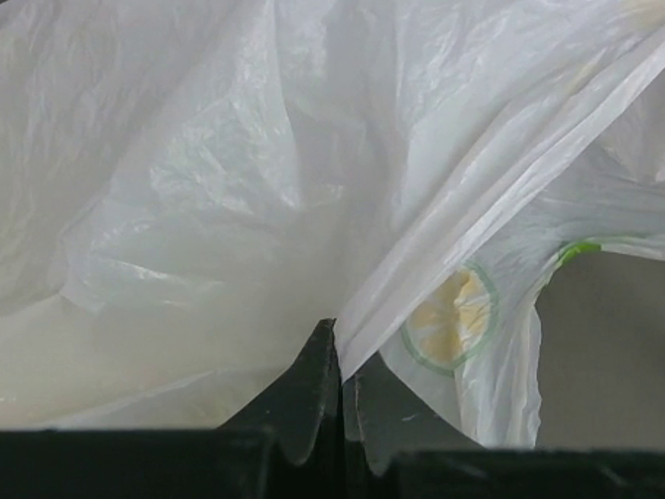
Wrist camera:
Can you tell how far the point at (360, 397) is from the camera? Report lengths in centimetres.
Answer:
About 9.6 centimetres.
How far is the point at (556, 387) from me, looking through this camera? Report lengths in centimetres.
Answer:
Estimated at 37.8 centimetres.
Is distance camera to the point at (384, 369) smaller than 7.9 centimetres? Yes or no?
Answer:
no
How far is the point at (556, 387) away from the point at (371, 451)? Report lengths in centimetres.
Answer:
Around 34.6 centimetres, point to point.
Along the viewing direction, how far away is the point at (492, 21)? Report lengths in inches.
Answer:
Around 5.1 inches.
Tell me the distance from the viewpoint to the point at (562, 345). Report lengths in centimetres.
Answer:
It's about 39.3 centimetres away.
